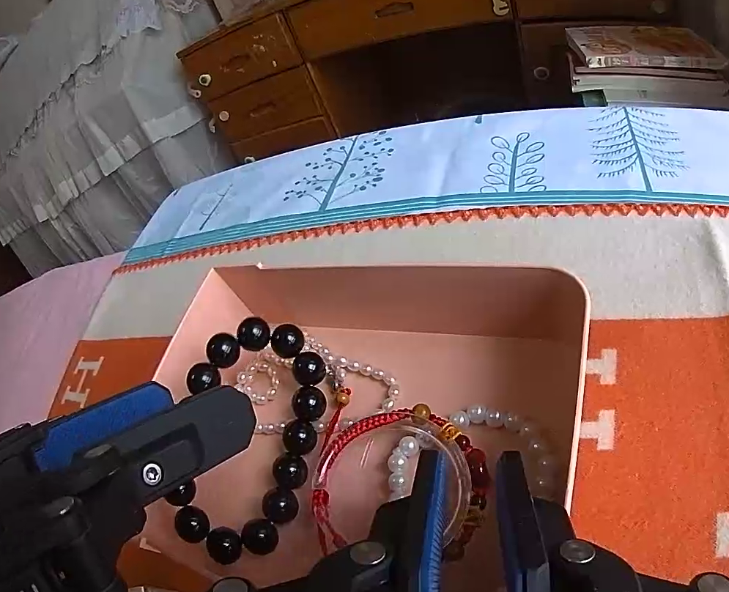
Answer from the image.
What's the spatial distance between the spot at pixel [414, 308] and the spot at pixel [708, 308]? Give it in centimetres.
Best guess: 13.1 cm.
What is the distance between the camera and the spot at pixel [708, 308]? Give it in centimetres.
Looks like 15.4 cm.
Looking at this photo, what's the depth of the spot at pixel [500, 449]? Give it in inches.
Looks like 6.0 in.
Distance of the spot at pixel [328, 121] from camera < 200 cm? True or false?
true
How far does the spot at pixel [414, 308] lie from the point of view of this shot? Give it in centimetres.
Its depth is about 19.0 cm.
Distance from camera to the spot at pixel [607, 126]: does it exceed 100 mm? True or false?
true
